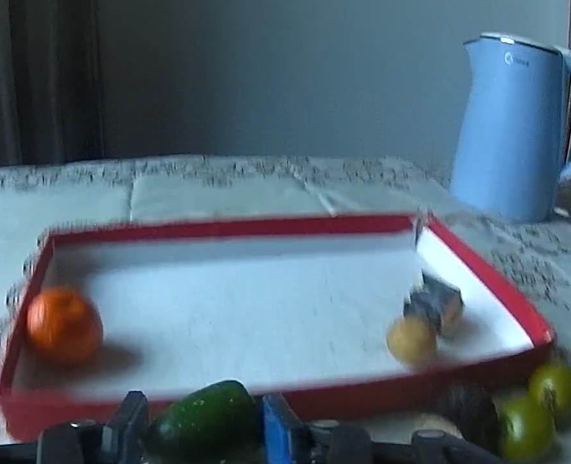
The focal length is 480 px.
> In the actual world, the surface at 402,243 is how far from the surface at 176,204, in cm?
23.5 cm
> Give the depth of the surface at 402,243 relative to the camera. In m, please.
0.421 m
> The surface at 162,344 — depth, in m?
0.273 m
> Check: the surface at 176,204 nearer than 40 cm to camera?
no
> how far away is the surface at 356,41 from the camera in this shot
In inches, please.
46.5 in
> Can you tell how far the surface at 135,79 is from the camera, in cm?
124.9 cm
